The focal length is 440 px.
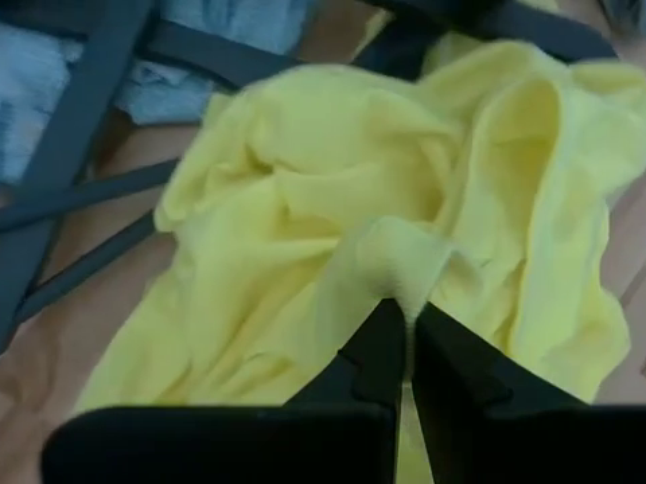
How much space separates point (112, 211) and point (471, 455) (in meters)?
0.22

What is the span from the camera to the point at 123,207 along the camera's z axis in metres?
0.23

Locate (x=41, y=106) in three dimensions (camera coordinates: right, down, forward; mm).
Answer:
(-134, -65, 222)

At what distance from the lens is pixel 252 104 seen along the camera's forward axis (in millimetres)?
175

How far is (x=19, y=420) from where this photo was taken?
22.9 centimetres

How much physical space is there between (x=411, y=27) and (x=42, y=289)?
229mm

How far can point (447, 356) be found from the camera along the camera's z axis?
0.07 m

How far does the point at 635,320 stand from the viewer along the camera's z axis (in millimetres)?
276

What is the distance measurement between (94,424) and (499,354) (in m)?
0.06

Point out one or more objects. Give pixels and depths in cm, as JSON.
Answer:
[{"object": "yellow T-shirt", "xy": [396, 269], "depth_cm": 10.1}]

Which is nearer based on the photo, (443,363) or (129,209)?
(443,363)

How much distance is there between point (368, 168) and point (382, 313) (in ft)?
0.28

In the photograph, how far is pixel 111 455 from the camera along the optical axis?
0.04 meters

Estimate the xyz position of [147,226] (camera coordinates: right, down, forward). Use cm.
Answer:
(-8.8, -0.8, 23.1)

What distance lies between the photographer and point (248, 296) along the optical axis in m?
0.16

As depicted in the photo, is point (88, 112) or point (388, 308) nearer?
point (388, 308)

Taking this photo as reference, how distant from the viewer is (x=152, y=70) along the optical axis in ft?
0.76
